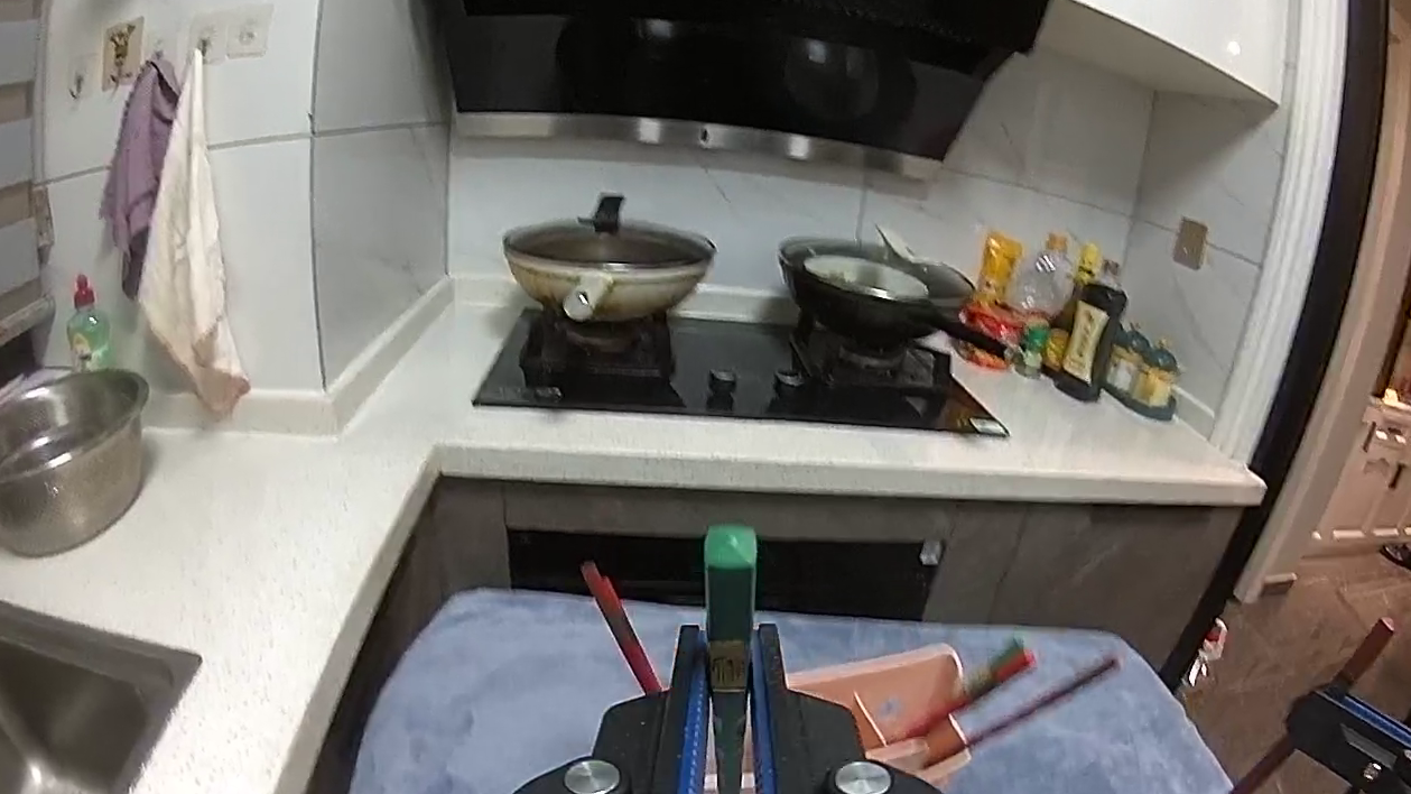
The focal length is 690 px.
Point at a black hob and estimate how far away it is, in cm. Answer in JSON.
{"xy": [660, 366], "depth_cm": 102.7}
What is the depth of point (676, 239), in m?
1.014
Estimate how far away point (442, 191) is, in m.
1.122
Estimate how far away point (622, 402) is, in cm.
91.2
